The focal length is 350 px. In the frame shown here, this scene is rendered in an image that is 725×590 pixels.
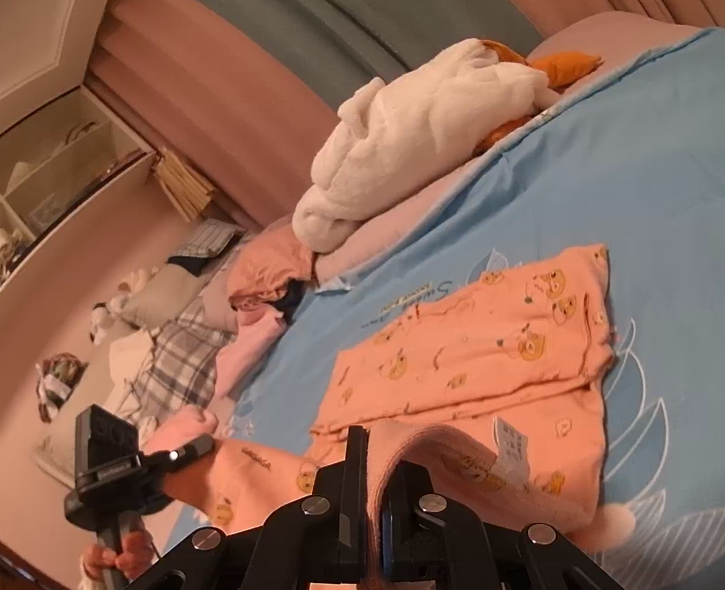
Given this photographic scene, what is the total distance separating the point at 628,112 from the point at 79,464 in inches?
27.83

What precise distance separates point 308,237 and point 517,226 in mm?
475

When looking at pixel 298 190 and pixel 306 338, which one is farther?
pixel 298 190

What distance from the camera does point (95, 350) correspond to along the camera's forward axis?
1197 mm

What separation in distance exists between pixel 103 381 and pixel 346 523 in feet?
4.61

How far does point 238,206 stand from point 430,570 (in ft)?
6.31

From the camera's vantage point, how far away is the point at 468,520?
0.215 feet

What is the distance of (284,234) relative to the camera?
0.92 metres

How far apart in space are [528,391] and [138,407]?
1.15m

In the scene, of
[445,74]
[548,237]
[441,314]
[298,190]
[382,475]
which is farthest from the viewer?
[298,190]

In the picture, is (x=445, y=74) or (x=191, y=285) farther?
(x=191, y=285)

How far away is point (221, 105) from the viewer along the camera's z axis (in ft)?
4.47

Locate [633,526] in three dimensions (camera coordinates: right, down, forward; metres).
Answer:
(0.142, 0.113, 0.112)

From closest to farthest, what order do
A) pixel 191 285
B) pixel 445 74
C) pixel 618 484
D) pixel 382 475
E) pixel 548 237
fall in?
pixel 382 475 → pixel 618 484 → pixel 548 237 → pixel 445 74 → pixel 191 285

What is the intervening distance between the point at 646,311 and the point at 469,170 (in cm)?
34.4

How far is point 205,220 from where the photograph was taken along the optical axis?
5.800 feet

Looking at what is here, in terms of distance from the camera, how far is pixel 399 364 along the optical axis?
15.68 inches

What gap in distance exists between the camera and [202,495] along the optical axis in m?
0.25

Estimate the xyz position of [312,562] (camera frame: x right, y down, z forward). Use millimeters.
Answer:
(-11, 54, 57)

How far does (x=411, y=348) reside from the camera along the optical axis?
40.5 cm

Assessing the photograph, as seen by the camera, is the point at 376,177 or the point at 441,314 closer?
the point at 441,314

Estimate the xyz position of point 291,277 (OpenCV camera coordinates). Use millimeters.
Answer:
(-165, -43, 818)

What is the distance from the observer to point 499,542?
0.06m
